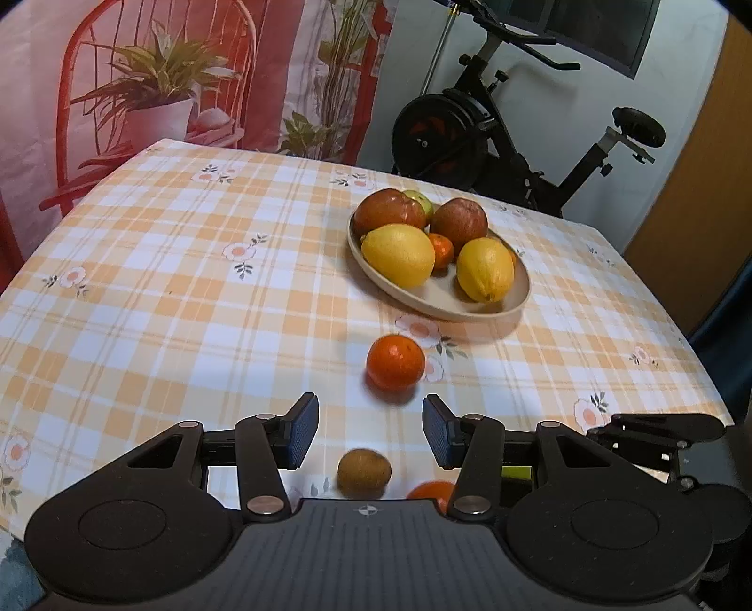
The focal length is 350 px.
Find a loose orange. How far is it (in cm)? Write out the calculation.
Location: (396, 362)
Edge pixels: (366, 363), (425, 366)
Size in the image = √((425 - 366)² + (366 - 363)²) = 59 px
Actual size ≈ 3.9 cm
Distance from the camera = focal length · actual size / size in the image = 350 · 3.9 / 59 = 23.1 cm
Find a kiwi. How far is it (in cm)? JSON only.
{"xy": [364, 473], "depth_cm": 17.1}
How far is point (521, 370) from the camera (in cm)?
28.4
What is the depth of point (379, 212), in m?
0.314
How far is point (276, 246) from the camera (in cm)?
32.7
